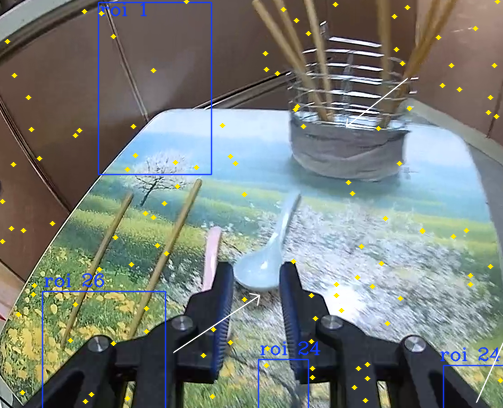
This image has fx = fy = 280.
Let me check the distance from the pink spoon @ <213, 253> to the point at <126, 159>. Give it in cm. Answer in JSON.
{"value_cm": 27.7}
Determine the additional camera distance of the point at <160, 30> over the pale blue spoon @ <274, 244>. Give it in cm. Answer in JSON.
{"value_cm": 16.7}
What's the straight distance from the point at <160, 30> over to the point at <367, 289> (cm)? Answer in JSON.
{"value_cm": 54.7}
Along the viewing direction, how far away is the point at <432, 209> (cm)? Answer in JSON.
{"value_cm": 28.3}
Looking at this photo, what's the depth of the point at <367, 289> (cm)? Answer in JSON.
{"value_cm": 23.8}
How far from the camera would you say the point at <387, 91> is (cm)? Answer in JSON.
{"value_cm": 24.2}
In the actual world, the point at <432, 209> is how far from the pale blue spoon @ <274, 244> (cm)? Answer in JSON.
{"value_cm": 19.6}
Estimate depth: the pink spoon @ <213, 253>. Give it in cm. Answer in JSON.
{"value_cm": 28.2}
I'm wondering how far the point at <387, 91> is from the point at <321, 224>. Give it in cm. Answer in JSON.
{"value_cm": 16.0}
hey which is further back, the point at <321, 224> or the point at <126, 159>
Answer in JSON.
{"value": "point at <126, 159>"}
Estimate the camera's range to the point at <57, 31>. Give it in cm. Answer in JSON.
{"value_cm": 33.1}
